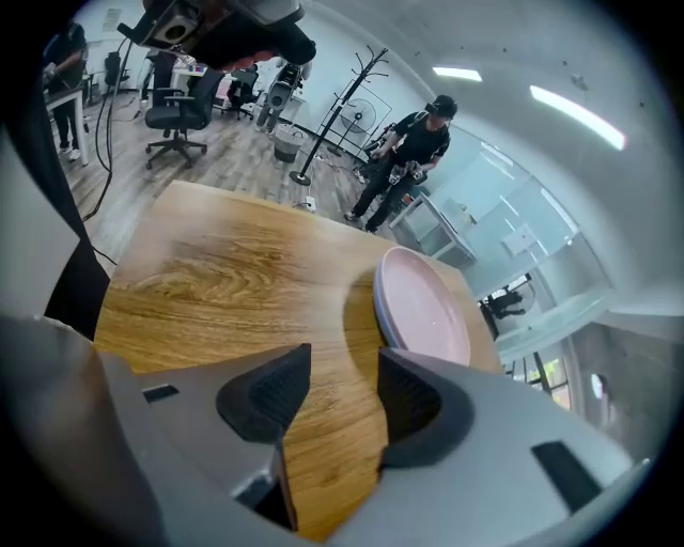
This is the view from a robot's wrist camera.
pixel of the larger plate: (422,310)
